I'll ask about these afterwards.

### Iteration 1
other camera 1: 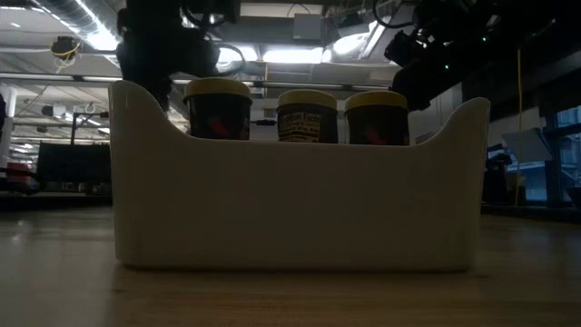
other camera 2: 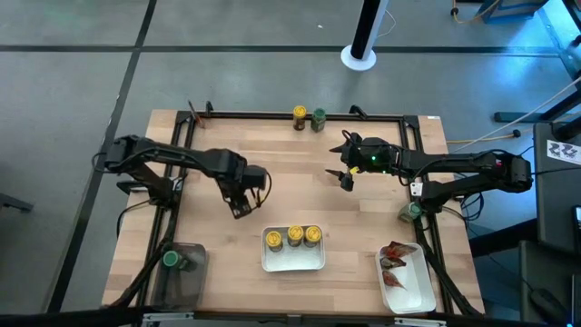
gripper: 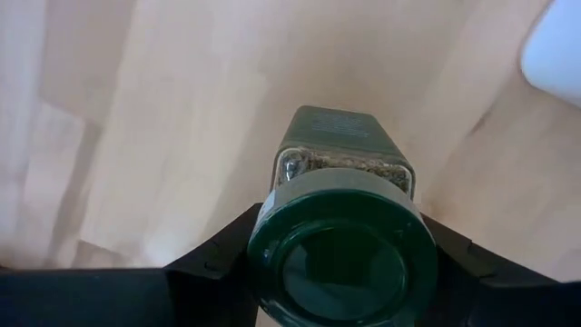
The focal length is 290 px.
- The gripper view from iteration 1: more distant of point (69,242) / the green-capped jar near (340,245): Point (69,242)

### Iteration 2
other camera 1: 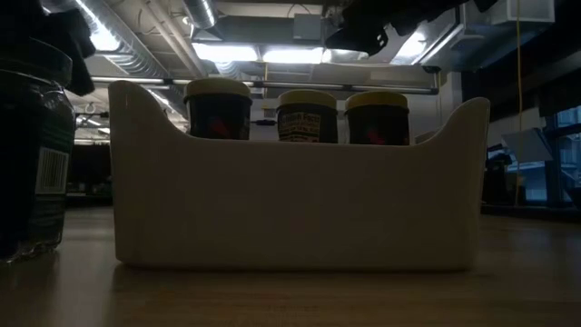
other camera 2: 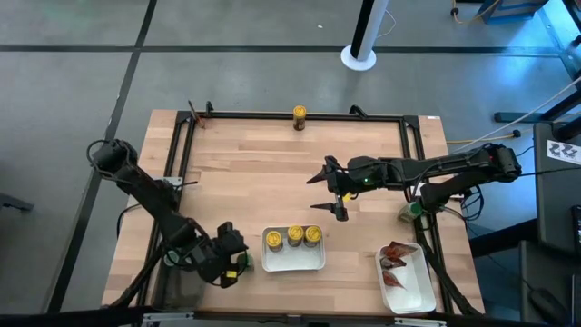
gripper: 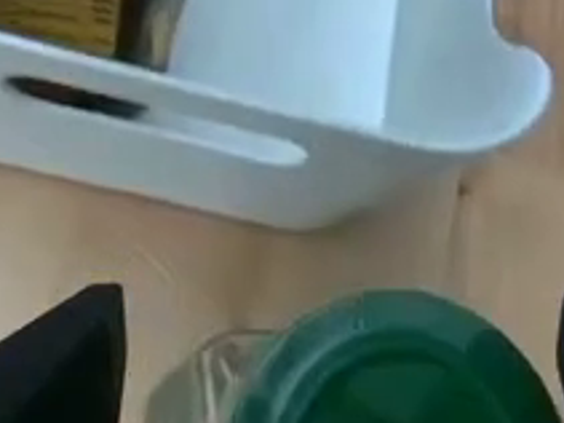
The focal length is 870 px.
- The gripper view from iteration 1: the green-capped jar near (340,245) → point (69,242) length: 27.5 cm
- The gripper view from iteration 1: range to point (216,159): 22.0 cm
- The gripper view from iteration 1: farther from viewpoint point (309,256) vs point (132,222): Point (132,222)
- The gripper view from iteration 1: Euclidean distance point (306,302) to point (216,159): 16.3 cm
